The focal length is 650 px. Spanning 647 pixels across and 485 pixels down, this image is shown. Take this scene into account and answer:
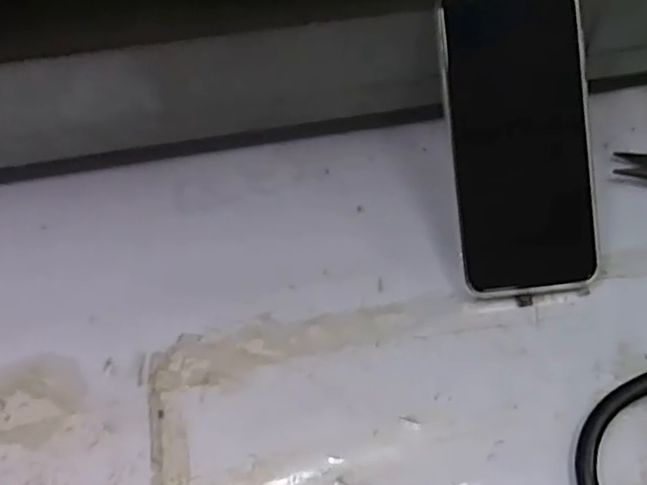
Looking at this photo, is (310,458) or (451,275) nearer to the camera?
(310,458)

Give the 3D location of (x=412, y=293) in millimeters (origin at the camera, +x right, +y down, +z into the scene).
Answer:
(50, 28, 354)

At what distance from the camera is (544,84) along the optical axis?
1.101 feet

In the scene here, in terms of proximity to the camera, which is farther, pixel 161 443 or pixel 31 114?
pixel 31 114

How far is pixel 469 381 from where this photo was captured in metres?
0.32

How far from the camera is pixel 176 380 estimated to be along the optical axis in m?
0.34

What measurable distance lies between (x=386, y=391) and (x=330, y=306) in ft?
0.19

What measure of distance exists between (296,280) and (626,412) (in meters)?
0.19

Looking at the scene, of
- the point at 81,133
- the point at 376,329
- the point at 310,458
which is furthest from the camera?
the point at 81,133

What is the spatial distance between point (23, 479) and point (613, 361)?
293 mm

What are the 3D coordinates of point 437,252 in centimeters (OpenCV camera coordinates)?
(6.6, 0.6, 36.5)

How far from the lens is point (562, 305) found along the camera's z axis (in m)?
0.34

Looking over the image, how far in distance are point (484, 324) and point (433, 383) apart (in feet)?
0.14

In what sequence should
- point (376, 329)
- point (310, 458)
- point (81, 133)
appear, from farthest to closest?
point (81, 133)
point (376, 329)
point (310, 458)

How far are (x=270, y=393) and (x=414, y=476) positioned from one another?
83 mm

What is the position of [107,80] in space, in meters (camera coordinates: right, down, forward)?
(-0.110, -0.083, 0.356)

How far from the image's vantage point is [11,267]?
1.266 feet

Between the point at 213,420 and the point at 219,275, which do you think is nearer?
the point at 213,420

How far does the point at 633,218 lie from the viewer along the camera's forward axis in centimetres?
37.0

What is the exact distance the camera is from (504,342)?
0.33 m

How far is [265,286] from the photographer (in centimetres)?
36.5

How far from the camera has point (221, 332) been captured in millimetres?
351

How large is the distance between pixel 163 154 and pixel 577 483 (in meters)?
0.30
